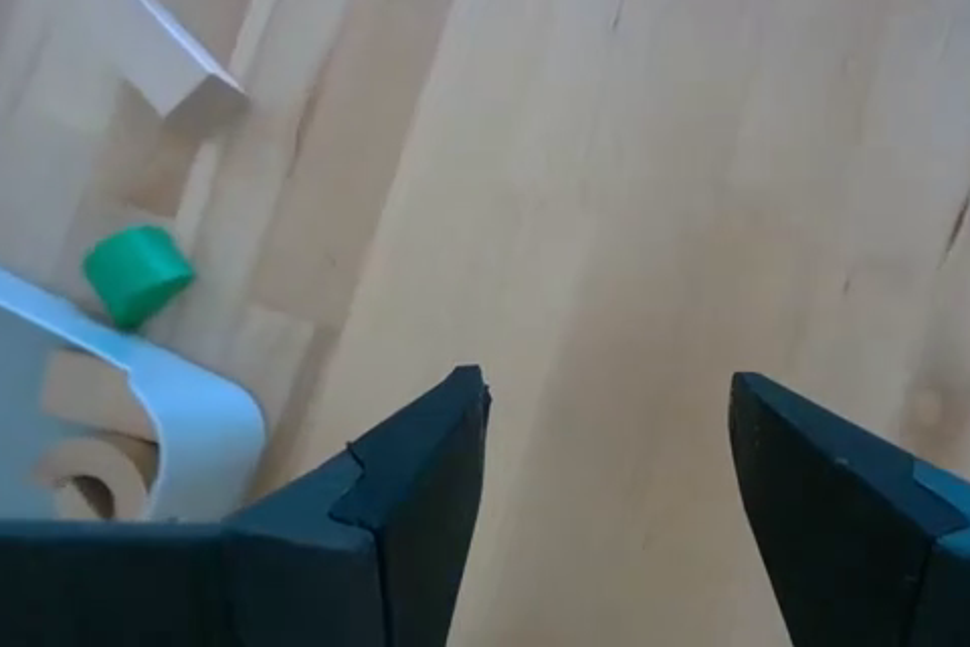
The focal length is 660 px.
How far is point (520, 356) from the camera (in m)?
0.28
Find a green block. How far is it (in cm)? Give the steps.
Pixel: (136, 269)
Edges: (112, 236), (160, 305)
Apparent size = sqrt((160 - 112)**2 + (305 - 236)**2) = 84 px
Physical size ~ 3.6 cm
Distance = focal length * physical size / apparent size = 660 * 3.6 / 84 = 28.3 cm
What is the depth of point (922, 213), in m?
0.28
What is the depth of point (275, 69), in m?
0.30
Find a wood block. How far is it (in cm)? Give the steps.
Pixel: (168, 67)
Edges: (137, 90), (193, 37)
Apparent size = sqrt((193 - 137)**2 + (90 - 37)**2) = 77 px
Physical size ~ 3.3 cm
Distance = focal length * physical size / apparent size = 660 * 3.3 / 77 = 28.3 cm
